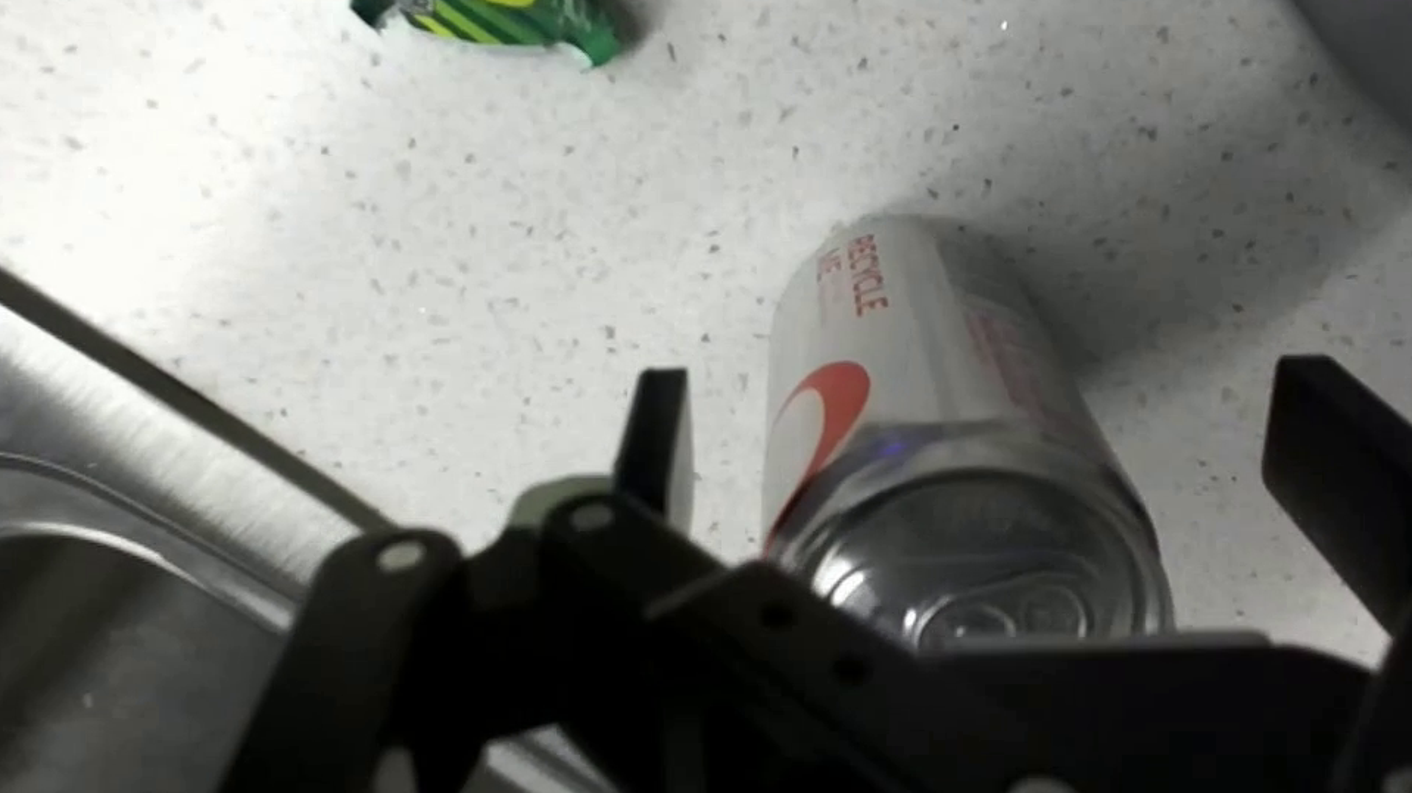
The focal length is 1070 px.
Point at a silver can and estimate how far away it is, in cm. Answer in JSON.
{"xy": [954, 518], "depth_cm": 14.0}
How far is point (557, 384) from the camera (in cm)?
24.7
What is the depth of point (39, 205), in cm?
23.1
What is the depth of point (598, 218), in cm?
23.3
